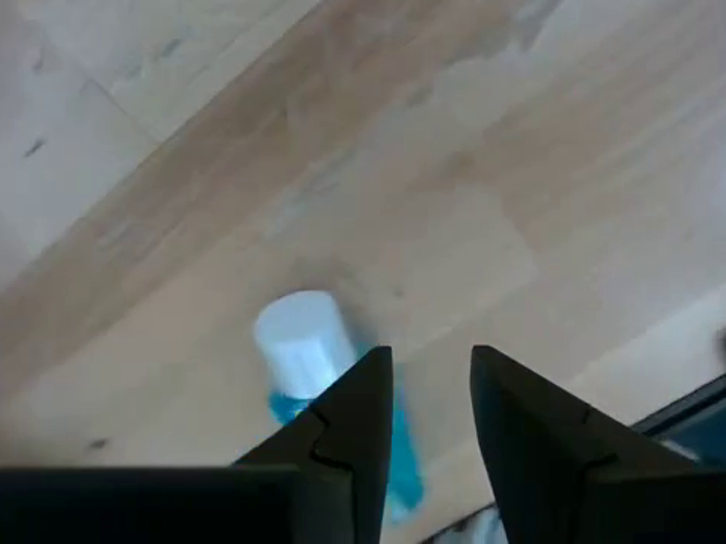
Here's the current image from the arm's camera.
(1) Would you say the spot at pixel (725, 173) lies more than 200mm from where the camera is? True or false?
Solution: False
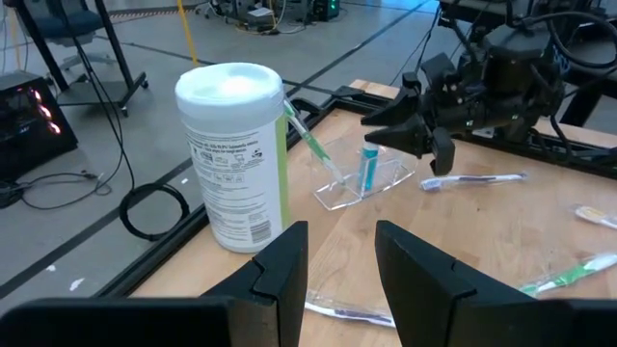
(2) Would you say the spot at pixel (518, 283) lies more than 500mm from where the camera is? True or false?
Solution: False
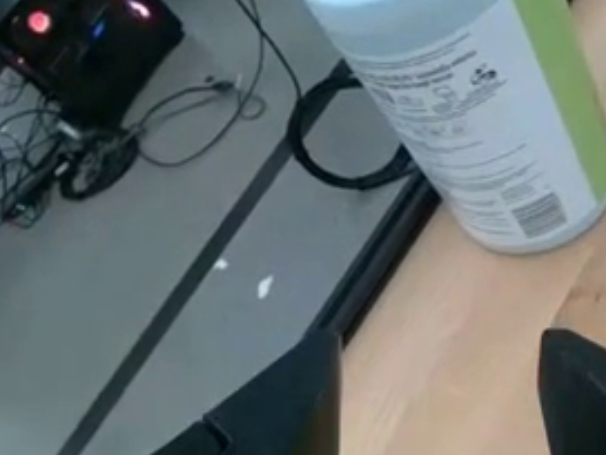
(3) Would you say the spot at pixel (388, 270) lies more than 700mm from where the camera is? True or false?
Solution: False
